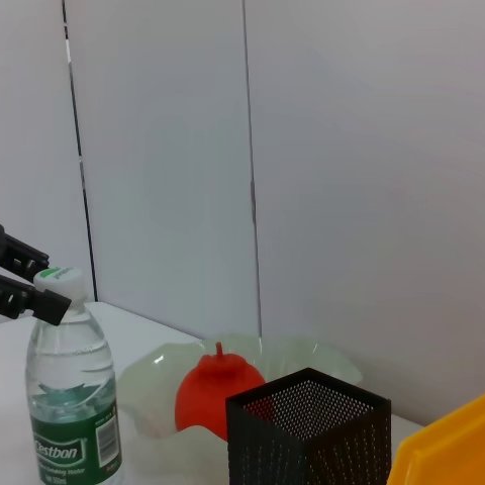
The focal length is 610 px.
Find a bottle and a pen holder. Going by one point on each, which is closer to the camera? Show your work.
Bottle: pixel (69, 371), depth ≈ 42.3 cm
Pen holder: pixel (329, 442), depth ≈ 32.7 cm
Comparison: 32.7 < 42.3
Closer to the camera: pen holder
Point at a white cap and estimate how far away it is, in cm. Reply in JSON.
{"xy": [67, 282], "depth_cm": 42.2}
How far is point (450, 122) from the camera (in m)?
0.49
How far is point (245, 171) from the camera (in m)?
0.69
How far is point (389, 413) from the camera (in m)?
0.36
